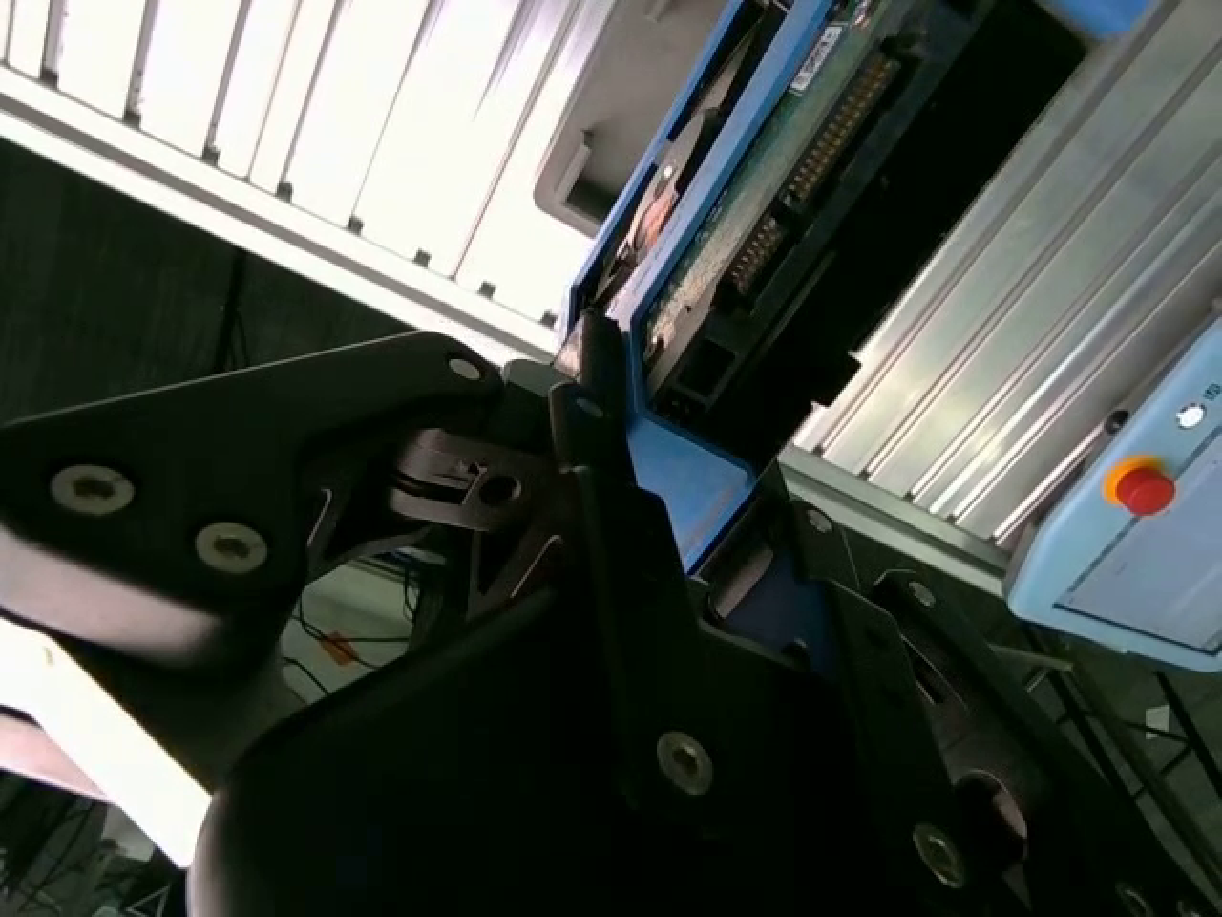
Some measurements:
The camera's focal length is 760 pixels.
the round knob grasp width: 3 cm
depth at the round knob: 45 cm
